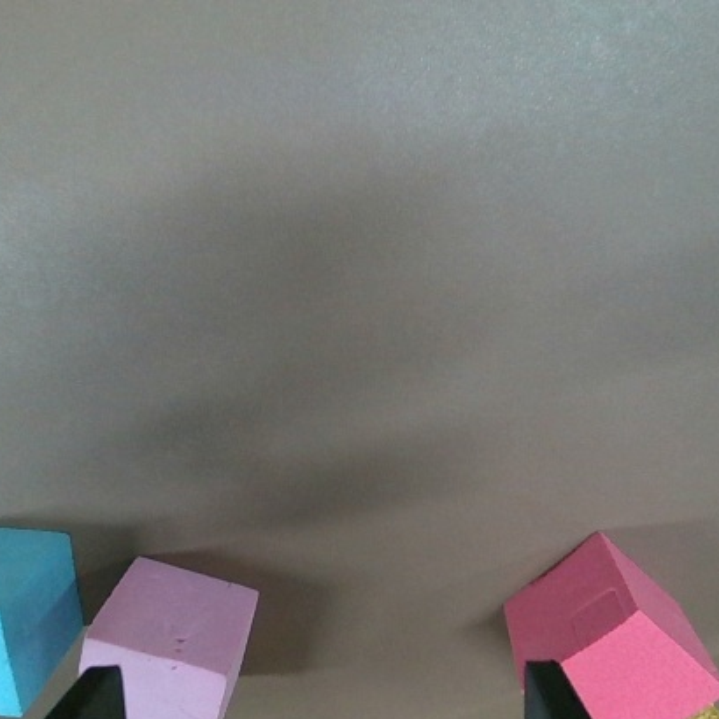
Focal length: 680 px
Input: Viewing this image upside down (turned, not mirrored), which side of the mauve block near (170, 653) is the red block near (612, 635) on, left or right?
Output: left
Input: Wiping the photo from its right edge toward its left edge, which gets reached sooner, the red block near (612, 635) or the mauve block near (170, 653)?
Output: the red block
